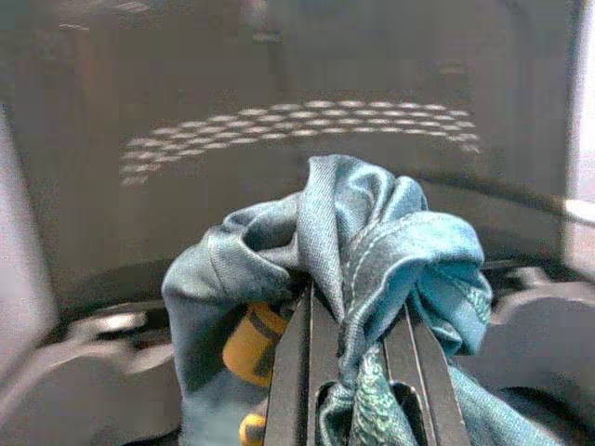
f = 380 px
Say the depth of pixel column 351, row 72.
Roughly 25.7 cm
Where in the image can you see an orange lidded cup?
Can't see any orange lidded cup
